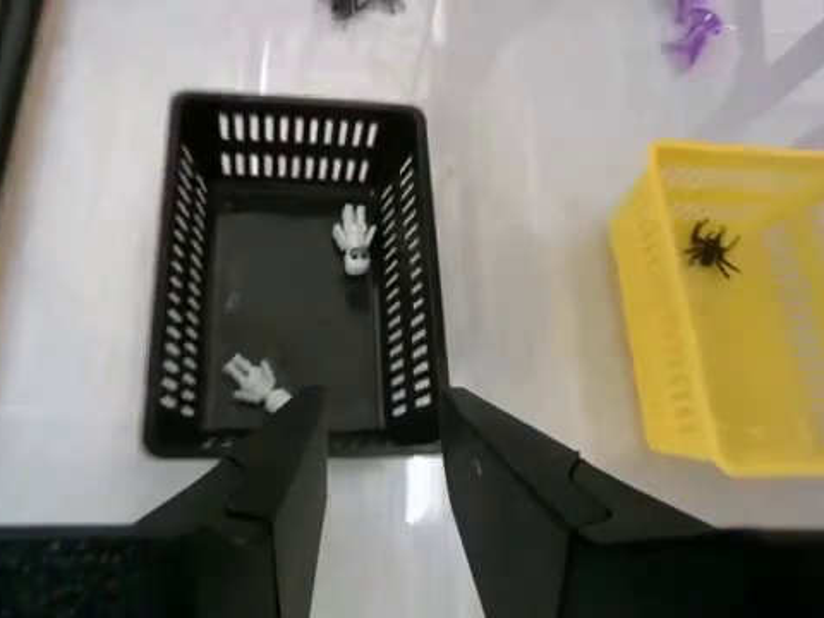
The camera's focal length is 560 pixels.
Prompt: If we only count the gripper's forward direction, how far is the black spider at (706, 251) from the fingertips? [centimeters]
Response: Looks like 20.3 centimeters.

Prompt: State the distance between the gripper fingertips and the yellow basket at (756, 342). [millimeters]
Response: My estimate: 280 millimeters.

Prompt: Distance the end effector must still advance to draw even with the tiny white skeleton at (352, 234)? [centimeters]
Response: 17.4 centimeters or so.

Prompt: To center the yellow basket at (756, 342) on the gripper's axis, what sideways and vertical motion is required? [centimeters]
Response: You'd move 21.2 centimeters right and 5.8 centimeters down.

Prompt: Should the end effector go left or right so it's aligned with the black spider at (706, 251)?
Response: It's right for the black spider at (706, 251).

